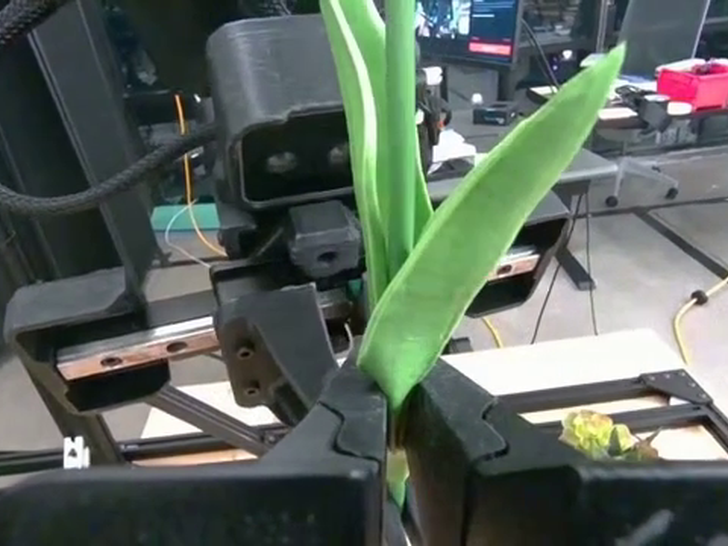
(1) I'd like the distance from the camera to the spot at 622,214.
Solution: ~119.7 in
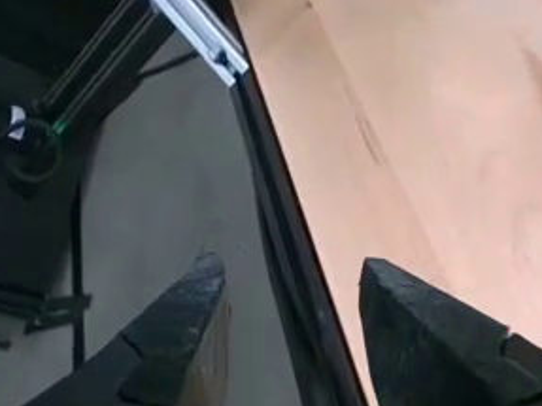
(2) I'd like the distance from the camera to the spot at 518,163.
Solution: ~9.0 in
